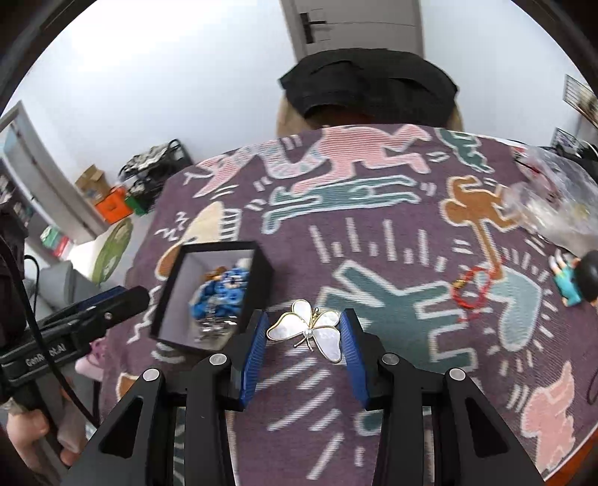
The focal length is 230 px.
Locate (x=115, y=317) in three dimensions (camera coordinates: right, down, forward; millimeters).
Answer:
(-120, 38, 107)

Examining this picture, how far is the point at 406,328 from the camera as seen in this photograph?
0.653ft

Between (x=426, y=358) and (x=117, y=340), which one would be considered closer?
(x=426, y=358)

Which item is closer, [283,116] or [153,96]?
[283,116]

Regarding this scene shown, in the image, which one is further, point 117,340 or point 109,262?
point 109,262

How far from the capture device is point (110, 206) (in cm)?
172.1

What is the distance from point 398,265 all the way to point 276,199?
201 mm

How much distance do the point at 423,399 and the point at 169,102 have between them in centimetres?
188.9

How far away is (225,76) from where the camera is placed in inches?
43.46

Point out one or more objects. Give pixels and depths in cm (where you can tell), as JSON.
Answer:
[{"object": "red bead bracelet", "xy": [473, 288]}, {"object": "white mother-of-pearl butterfly brooch", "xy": [312, 329], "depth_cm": 11.6}]

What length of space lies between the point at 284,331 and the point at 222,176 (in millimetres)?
378

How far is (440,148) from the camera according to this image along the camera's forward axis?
0.330 metres

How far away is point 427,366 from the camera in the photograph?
17.3cm

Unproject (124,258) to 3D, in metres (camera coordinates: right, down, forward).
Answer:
(-1.483, 0.007, 1.501)

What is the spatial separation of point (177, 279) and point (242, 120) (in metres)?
1.577

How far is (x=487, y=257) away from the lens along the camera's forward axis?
0.215m

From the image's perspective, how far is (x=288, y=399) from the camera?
183 mm

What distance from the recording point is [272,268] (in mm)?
255
